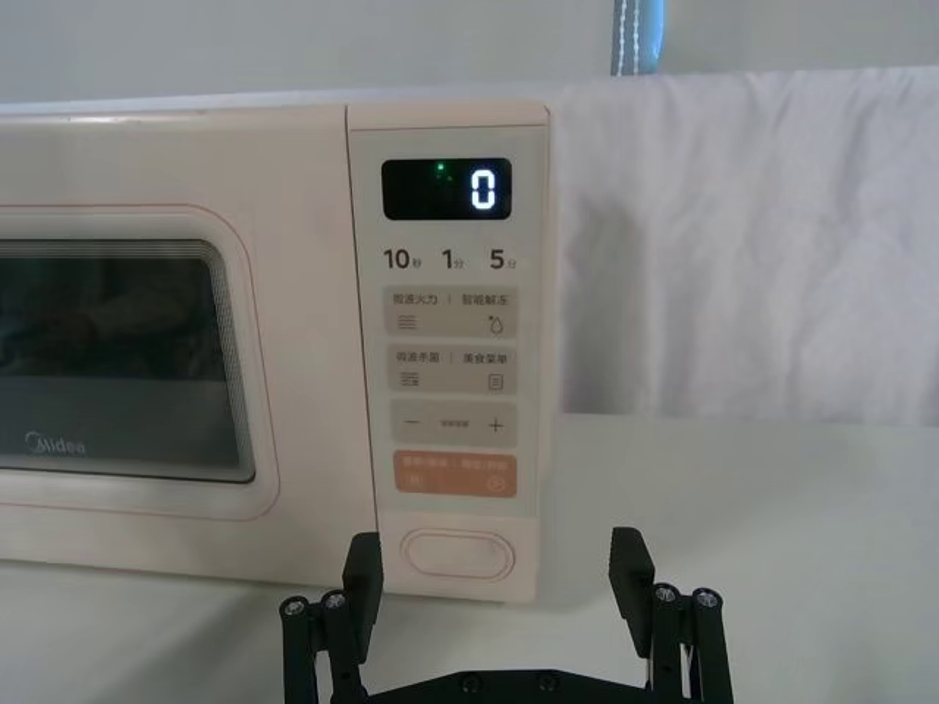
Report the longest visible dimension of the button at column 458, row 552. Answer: Roughly 5.8cm.
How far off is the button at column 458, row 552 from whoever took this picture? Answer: Roughly 29.4cm.
